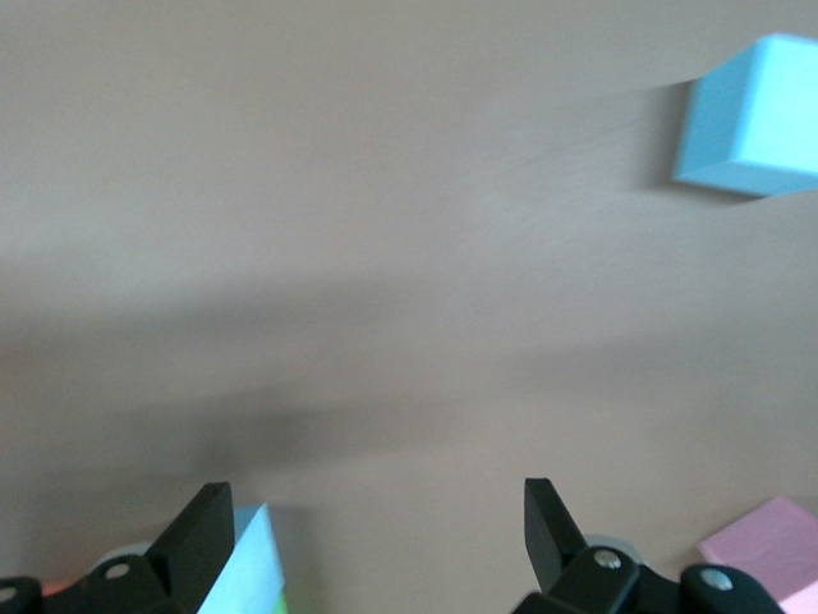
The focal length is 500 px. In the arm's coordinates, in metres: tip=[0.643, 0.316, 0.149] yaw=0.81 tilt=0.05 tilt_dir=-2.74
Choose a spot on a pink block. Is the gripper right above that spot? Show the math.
Pink block: pixel (771, 544)
Going straight down, the gripper lands at: (402, 379)
Gap right in the picture ≈ 0.221 m
Gap up in the picture ≈ -0.096 m
Picture right, in the arm's axes = (cos(yaw), sin(yaw)) = (cos(0.81), sin(0.81)) = (0.689, 0.724)
Picture up, in the arm's axes = (-sin(yaw), cos(yaw)) = (-0.724, 0.689)
Move = gap right × picture right + gap up × picture up = 0.221 × (0.689, 0.724) + (-0.096) × (-0.724, 0.689) = (0.222, 0.094) m
Goal = tip + move = (0.643, 0.316) + (0.222, 0.094) = (0.865, 0.410) m
Distance to move = √(0.222² + 0.094²) = 0.241 m
Lined up (within 0.02 m)? 0.241 ≥ 0.02, so no
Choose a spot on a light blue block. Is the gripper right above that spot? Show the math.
Light blue block: pixel (750, 124)
Going straight down, the gripper lands at: (402, 379)
Gap right in the picture ≈ 0.178 m
Gap up in the picture ≈ 0.141 m
Picture right, in the arm's axes = (cos(yaw), sin(yaw)) = (cos(0.81), sin(0.81)) = (0.689, 0.724)
Picture up, in the arm's axes = (-sin(yaw), cos(yaw)) = (-0.724, 0.689)
Move = gap right × picture right + gap up × picture up = 0.178 × (0.689, 0.724) + 0.141 × (-0.724, 0.689) = (0.021, 0.226) m
Goal = tip + move = (0.643, 0.316) + (0.021, 0.226) = (0.664, 0.542) m
Distance to move = √(0.021² + 0.226²) = 0.227 m
Lined up (within 0.02 m)? 0.227 ≥ 0.02, so no
